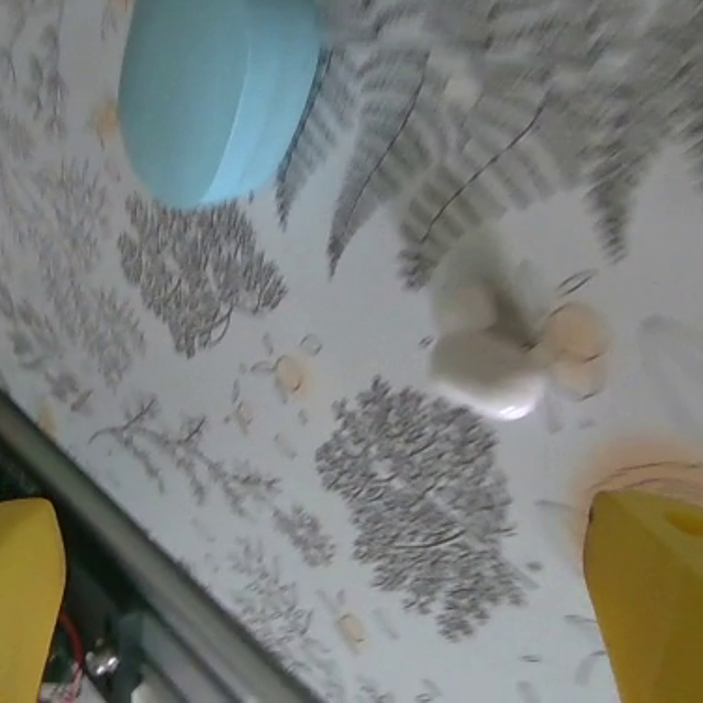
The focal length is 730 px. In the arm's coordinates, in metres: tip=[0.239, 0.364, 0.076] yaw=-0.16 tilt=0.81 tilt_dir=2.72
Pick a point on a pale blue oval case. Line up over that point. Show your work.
Pale blue oval case: pixel (219, 68)
Where the gripper would land: (558, 382)
Gap right in the image: about -0.060 m
Gap up in the image: about 0.057 m
Image right, in the arm's axes = (cos(yaw), sin(yaw)) = (cos(-0.16), sin(-0.16)) = (0.987, -0.159)
Image up, in the arm's axes = (-sin(yaw), cos(yaw)) = (0.159, 0.987)
Move = gap right * image right + gap up * image up = -0.060 * (0.987, -0.159) + 0.057 * (0.159, 0.987) = (-0.050, 0.066) m
Target = tip + move = (0.239, 0.364) + (-0.050, 0.066) = (0.189, 0.430) m
Distance to move = sqrt((-0.050)^2 + 0.066^2) = 0.083 m
Lined up before moving (within 0.02 m)? 0.083 >= 0.02, so no
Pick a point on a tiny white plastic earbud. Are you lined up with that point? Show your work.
Tiny white plastic earbud: pixel (488, 356)
Where the gripper would land: (558, 382)
Gap right in the image: about -0.013 m
Gap up in the image: about 0.002 m
Image right, in the arm's axes = (cos(yaw), sin(yaw)) = (cos(-0.16), sin(-0.16)) = (0.987, -0.159)
Image up, in the arm's axes = (-sin(yaw), cos(yaw)) = (0.159, 0.987)
Move = gap right * image right + gap up * image up = -0.013 * (0.987, -0.159) + 0.002 * (0.159, 0.987) = (-0.013, 0.004) m
Target = tip + move = (0.239, 0.364) + (-0.013, 0.004) = (0.226, 0.368) m
Distance to move = sqrt((-0.013)^2 + 0.004^2) = 0.014 m
Lined up (within 0.02 m)? 0.014 < 0.02, so yes
